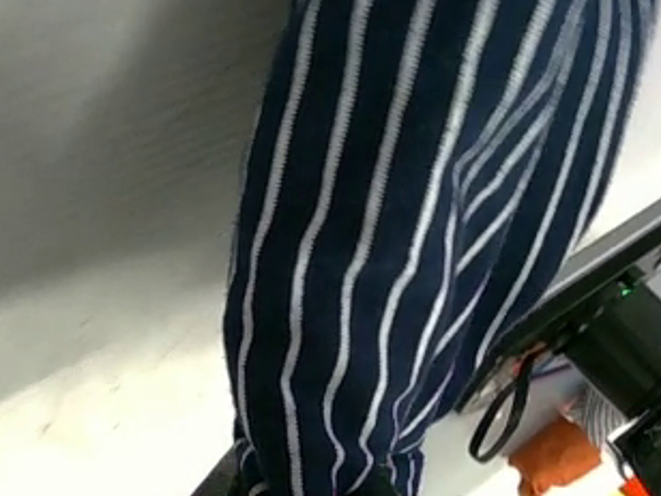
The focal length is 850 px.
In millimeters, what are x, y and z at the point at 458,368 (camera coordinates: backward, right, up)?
(-147, 22, -21)

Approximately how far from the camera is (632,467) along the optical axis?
0.44 m

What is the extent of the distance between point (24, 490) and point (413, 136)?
0.14 meters

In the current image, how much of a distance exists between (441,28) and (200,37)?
38 mm

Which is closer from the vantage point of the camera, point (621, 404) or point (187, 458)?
point (187, 458)

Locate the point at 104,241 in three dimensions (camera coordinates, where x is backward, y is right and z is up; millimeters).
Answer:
(-145, -38, 1)

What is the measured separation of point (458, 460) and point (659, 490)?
0.24 m

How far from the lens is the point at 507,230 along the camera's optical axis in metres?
0.14

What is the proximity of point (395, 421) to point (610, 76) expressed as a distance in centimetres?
6.5

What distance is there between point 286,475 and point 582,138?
7.1 centimetres

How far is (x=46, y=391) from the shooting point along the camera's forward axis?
16.7 cm

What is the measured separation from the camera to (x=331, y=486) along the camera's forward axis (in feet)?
0.38

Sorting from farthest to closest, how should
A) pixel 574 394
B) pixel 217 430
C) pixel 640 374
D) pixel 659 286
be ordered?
pixel 574 394, pixel 659 286, pixel 640 374, pixel 217 430

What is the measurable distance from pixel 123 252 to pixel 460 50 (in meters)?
0.07

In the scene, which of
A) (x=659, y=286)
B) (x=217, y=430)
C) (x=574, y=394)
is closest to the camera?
(x=217, y=430)

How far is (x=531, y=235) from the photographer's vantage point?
14.0 cm

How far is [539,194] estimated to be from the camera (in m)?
0.14

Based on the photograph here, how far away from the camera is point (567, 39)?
11.9 centimetres

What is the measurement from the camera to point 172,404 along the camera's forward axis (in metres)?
0.21

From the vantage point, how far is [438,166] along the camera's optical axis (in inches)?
4.30

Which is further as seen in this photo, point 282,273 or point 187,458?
point 187,458

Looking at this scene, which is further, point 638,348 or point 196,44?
point 638,348

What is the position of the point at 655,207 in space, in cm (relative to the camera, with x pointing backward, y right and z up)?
(-44.0, 16.8, 2.0)
